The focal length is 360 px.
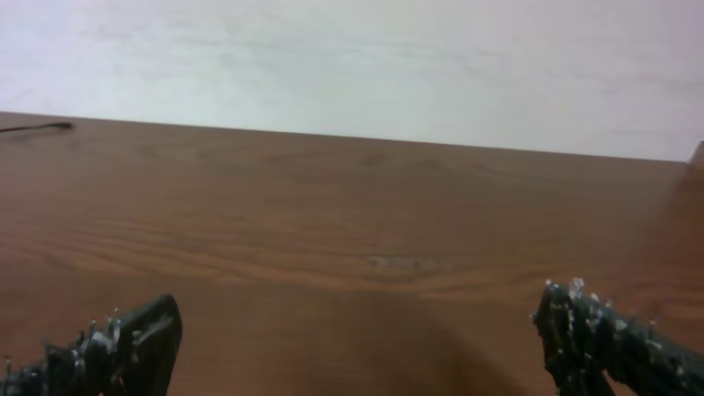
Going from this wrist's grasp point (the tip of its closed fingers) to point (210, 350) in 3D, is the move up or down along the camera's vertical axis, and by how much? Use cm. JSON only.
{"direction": "down", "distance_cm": 7.9}

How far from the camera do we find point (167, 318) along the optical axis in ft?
0.285

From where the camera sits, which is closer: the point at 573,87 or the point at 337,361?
the point at 337,361

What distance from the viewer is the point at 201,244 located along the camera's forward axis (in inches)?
14.24

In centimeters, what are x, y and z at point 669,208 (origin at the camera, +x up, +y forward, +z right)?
(-1.6, 47.8, 43.3)

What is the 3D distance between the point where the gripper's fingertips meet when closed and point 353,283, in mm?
241

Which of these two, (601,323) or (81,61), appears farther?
(81,61)

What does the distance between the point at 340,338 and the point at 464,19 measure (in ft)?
1.474

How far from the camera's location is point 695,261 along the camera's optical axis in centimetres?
38.6

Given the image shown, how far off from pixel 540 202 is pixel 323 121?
13.42 inches

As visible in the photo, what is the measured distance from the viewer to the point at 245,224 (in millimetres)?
393

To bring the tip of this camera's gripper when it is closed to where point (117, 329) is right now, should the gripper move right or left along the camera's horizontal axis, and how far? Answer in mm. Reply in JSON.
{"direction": "left", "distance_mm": 46}

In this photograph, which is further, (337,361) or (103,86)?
(103,86)

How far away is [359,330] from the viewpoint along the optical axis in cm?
28.7

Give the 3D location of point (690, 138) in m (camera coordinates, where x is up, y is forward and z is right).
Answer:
(0.091, 0.552, 0.533)

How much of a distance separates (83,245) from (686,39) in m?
0.784

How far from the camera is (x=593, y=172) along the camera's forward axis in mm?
552

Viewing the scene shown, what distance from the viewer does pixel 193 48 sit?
54.0cm

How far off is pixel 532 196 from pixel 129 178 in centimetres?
53.5

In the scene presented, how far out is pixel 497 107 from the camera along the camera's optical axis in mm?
550

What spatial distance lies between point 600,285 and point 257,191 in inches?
15.23

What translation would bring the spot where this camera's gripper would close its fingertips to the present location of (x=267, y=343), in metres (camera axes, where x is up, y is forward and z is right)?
(-0.078, 0.177, -0.062)

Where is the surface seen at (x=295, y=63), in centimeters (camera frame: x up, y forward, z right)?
(20.2, 54.0, -8.1)

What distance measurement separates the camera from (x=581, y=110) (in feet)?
1.784

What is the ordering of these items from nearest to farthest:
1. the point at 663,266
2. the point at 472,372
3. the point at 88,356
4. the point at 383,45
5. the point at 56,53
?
the point at 88,356 < the point at 472,372 < the point at 663,266 < the point at 383,45 < the point at 56,53

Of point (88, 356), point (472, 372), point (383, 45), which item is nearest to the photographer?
point (88, 356)

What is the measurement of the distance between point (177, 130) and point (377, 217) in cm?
38.7
